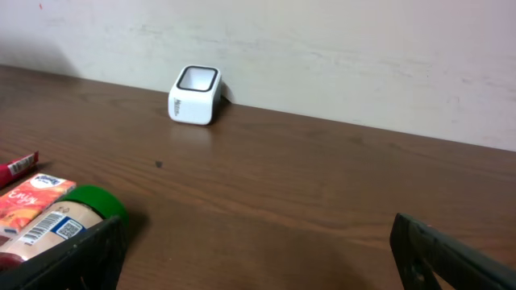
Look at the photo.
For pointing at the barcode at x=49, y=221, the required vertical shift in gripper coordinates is down.
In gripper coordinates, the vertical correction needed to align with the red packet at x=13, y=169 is 9.6 cm down.
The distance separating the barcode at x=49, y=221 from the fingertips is 20.5 cm.
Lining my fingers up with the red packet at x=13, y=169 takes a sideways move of 31.1 cm to the left.
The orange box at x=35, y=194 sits 31.1 cm from the gripper's fingertips.
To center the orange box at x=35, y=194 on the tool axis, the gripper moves 24.5 cm to the left and 9.9 cm down.
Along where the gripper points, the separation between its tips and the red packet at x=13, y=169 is 21.3 cm.
